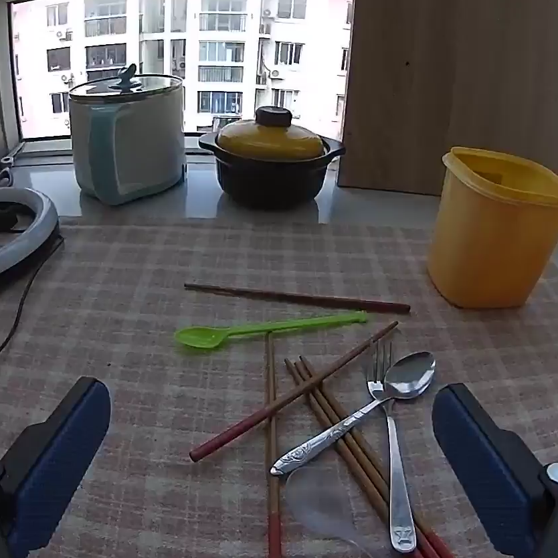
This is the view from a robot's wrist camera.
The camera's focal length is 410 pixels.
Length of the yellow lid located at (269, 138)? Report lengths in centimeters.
13

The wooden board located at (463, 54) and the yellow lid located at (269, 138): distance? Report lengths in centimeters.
35

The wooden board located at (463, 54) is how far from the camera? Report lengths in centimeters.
53

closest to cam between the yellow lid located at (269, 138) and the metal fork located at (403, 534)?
metal fork

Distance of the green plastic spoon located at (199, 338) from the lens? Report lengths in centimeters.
34

